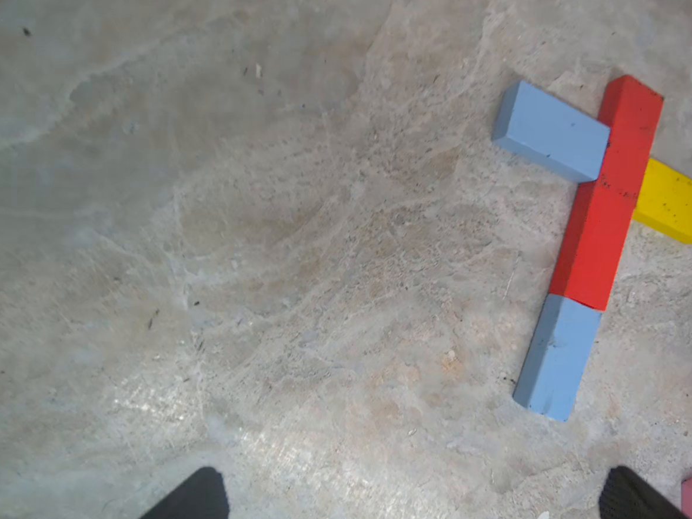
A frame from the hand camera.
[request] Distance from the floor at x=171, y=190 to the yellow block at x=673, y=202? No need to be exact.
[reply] 10 inches.
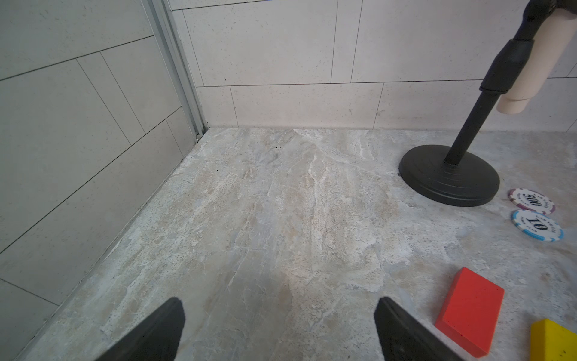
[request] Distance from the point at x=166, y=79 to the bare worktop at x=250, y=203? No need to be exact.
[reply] 12 inches.
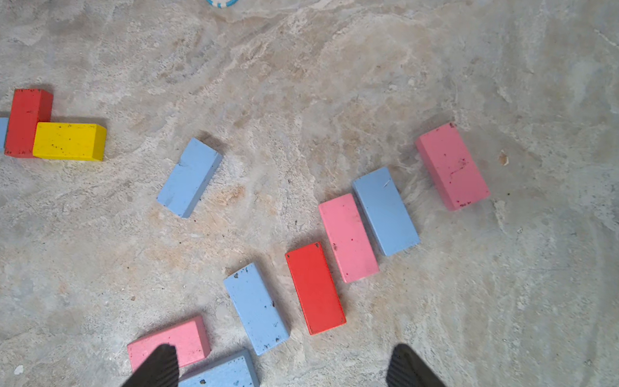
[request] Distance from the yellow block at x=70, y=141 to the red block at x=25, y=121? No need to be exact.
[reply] 2 inches.
